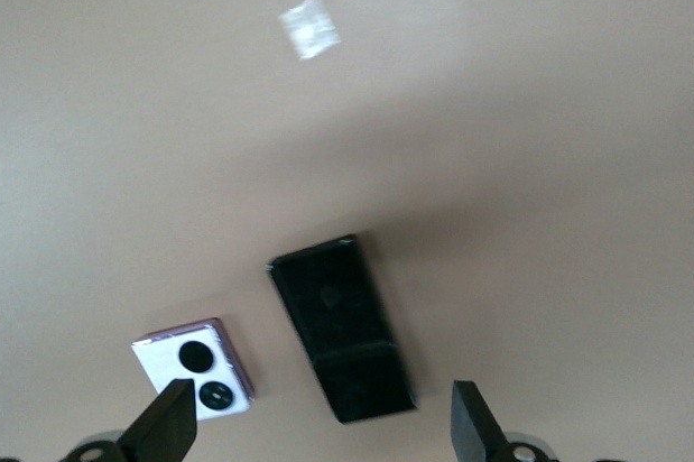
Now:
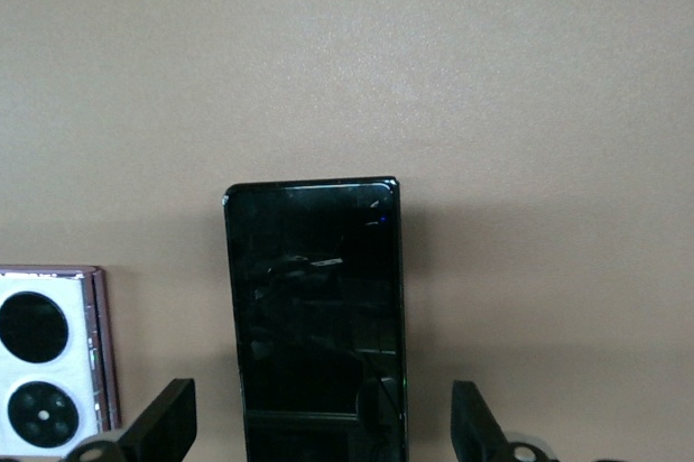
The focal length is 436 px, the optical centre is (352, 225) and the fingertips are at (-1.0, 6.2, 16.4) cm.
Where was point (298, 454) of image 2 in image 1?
[347, 384]
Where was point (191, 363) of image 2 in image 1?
[281, 358]
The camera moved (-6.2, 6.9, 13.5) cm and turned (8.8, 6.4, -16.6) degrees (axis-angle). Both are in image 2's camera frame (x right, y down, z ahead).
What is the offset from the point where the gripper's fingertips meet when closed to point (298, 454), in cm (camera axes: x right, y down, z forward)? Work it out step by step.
Match in image 1: (347, 384)
Lens distortion: small
With the camera's turn undone = (347, 384) rotated by (-8.8, -6.4, 16.6) degrees = (237, 451)
Parallax in x = 237 − 298 = -61 px
Pixels from centre = 237 − 352 = -115 px
Depth = (focal length × move right − pixels from centre × move ahead) ÷ parallax = (436 × (-6.2) − (-115) × 13.5) ÷ (-61) = (-2703.2 − (-1552.5)) ÷ (-61) = -1150.7 ÷ (-61) = 18.9 cm
Right of the camera = (x − centre x) × depth ÷ focal length = (298 − 352) × 18.9 ÷ 436 = -2.3 cm
Down from the camera = (y − centre y) × depth ÷ focal length = (454 − 225) × 18.9 ÷ 436 = 9.9 cm
Offset = (right, down, depth) − fingertips = (-2.3, 9.9, 18.9) − (-1.0, 6.2, 16.4) = (-1.3, 3.7, 2.5) cm
Would closing now pinch that exact spot? no
